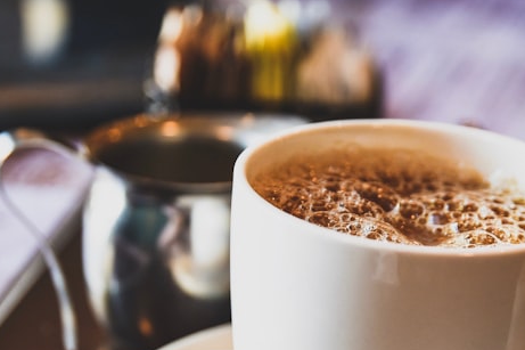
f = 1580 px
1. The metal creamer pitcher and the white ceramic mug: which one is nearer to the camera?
Between the white ceramic mug and the metal creamer pitcher, the nearer to the camera turns out to be the white ceramic mug.
